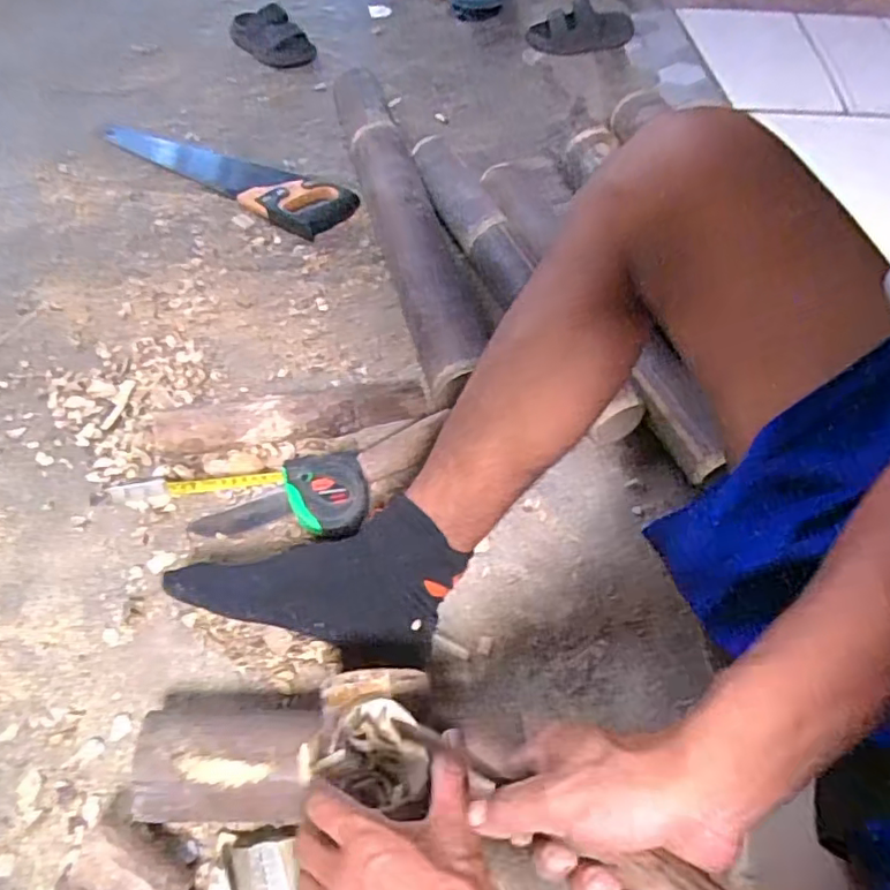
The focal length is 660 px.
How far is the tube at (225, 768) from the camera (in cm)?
50.6
